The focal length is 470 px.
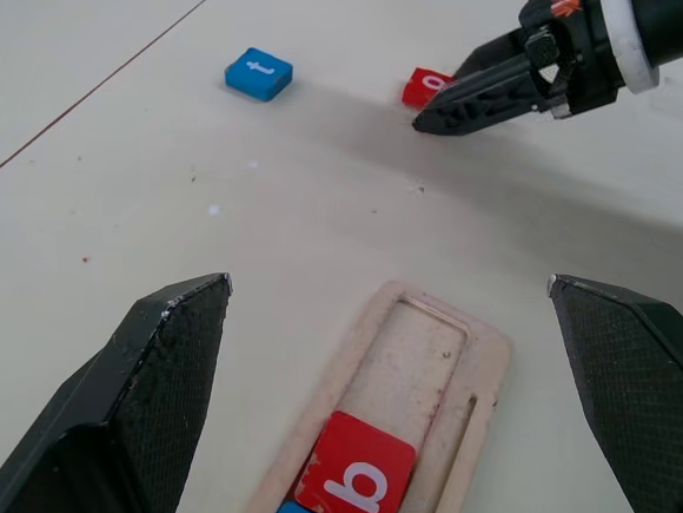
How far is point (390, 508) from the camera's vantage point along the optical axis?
140 millimetres

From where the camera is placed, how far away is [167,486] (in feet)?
0.232

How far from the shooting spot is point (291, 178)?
22.8cm

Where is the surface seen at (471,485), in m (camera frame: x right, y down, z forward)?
(0.043, 0.075, 0.151)

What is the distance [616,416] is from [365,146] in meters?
0.194

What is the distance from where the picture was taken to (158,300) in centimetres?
7.6

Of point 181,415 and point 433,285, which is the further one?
point 433,285

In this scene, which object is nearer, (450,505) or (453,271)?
(450,505)

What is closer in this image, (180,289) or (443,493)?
(180,289)

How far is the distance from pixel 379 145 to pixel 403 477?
166mm

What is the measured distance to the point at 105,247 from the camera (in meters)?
0.191

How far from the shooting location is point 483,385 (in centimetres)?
17.1

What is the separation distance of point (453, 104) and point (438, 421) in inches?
6.40

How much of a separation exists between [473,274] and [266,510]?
0.126m

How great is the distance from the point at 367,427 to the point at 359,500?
0.073ft

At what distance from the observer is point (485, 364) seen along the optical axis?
0.176 m

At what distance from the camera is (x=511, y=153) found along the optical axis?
0.258 metres

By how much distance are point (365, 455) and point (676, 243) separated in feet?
0.659

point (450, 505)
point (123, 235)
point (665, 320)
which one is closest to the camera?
point (665, 320)

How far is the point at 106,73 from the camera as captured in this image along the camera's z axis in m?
0.243

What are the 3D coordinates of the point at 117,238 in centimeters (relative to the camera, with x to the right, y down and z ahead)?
(-9.4, -0.7, 19.4)

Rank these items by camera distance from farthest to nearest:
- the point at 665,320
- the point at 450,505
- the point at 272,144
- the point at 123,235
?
1. the point at 272,144
2. the point at 123,235
3. the point at 450,505
4. the point at 665,320

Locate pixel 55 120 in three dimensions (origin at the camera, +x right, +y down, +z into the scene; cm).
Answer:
(-13.6, -6.5, 22.0)
